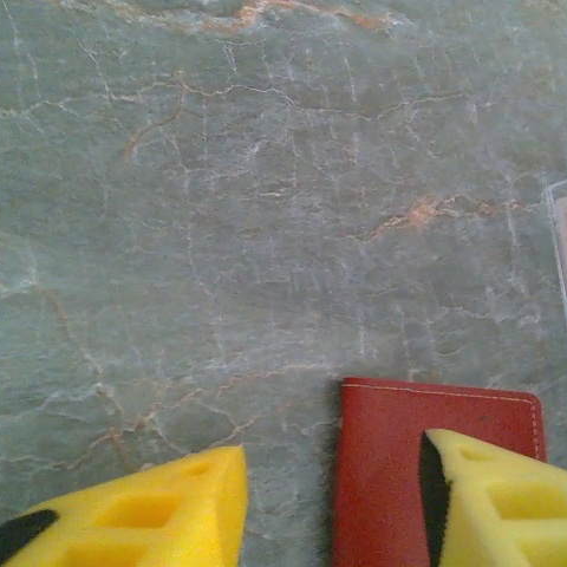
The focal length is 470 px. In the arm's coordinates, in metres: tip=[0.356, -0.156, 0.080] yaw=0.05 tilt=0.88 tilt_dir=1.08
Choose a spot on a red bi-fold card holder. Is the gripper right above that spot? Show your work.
Red bi-fold card holder: at (380, 532)
Spot straight below the gripper: (224, 442)
Offset right in the picture ≈ 0.049 m
Offset up in the picture ≈ -0.029 m
Picture right, in the arm's axes = (cos(yaw), sin(yaw)) = (cos(0.05), sin(0.05)) = (0.999, 0.050)
Picture up, in the arm's axes = (-sin(yaw), cos(yaw)) = (-0.050, 0.999)
Move = offset right · picture right + offset up · picture up = 0.049 · (0.999, 0.050) + (-0.029) · (-0.050, 0.999) = (0.050, -0.027) m
Target = tip + move = (0.356, -0.156) + (0.050, -0.027) = (0.406, -0.183) m
Length of the move = √(0.050² + (-0.027)²) = 0.057 m
Lined up (within 0.02 m)? 0.057 ≥ 0.02, so no
